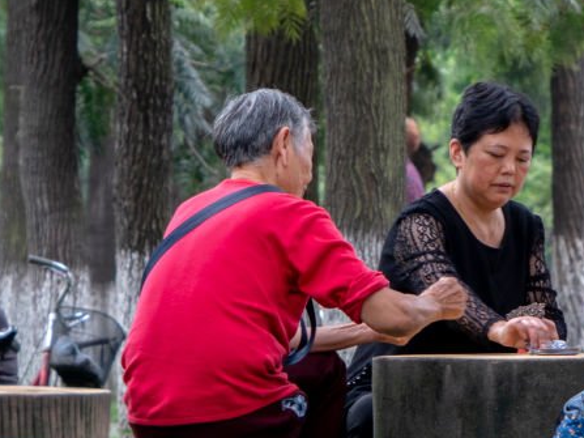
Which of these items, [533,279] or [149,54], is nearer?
[533,279]

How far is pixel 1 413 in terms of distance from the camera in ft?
69.6

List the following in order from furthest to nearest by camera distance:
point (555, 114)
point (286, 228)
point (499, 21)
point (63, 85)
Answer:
point (555, 114) → point (63, 85) → point (499, 21) → point (286, 228)

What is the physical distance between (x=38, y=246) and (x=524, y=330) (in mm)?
22794

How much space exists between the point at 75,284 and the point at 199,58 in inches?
376

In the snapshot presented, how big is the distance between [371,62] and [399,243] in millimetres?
6918

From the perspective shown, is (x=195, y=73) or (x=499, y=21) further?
(x=195, y=73)

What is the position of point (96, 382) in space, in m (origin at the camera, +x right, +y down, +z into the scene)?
(-1.28, 1.07, 24.64)

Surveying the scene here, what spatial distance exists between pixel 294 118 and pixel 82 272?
79.7ft

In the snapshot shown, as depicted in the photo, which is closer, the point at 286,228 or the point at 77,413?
the point at 286,228

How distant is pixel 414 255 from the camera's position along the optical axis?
12938 millimetres

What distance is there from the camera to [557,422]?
1160 centimetres

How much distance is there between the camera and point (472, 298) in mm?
12696

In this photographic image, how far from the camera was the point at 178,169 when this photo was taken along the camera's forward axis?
42.6m

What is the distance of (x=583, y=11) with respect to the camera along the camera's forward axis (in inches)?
1067

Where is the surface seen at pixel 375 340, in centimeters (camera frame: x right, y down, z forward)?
(28, 41, 1265)

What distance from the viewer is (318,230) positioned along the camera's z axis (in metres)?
11.2

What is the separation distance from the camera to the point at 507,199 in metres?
13.2

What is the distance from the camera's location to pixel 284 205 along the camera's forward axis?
11.3 meters

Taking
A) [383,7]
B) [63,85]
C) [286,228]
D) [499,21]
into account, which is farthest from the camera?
[63,85]

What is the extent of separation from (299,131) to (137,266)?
19.0m

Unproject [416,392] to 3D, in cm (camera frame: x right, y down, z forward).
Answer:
(39, 54, 1174)

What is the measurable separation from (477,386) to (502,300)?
1699 millimetres
